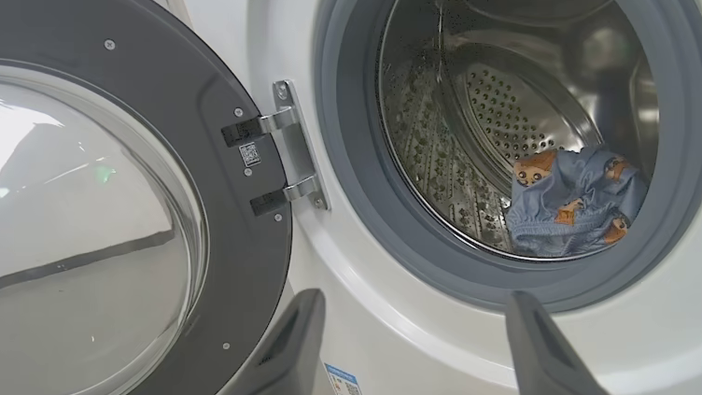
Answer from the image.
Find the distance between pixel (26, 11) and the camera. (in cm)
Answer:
approximately 35.0 centimeters
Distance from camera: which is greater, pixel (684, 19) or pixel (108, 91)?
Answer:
pixel (108, 91)
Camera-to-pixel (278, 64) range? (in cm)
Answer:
approximately 44.9 centimeters
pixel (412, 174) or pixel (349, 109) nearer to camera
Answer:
pixel (349, 109)
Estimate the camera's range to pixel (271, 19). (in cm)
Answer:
approximately 42.8 centimeters
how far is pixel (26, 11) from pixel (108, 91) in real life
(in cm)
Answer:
approximately 7.2 centimeters
